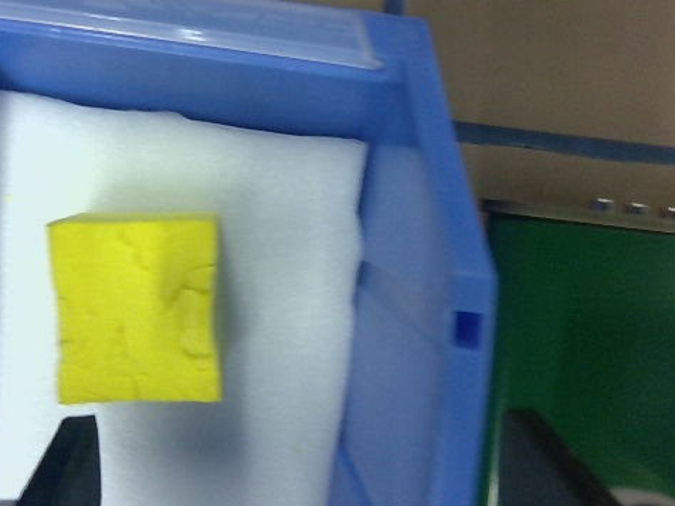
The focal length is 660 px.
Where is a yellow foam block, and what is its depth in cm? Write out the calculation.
Pixel: (134, 274)
Opposite edges: (132, 216), (136, 399)
Apparent span = √((136 - 132)² + (399 - 216)²) = 183 px
Actual span ≈ 7.0 cm
Depth = focal length × actual span / apparent span = 660 × 7.0 / 183 = 25.2 cm
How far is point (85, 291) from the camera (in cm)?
25.2
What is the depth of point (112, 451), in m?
0.298
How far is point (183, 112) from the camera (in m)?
0.298
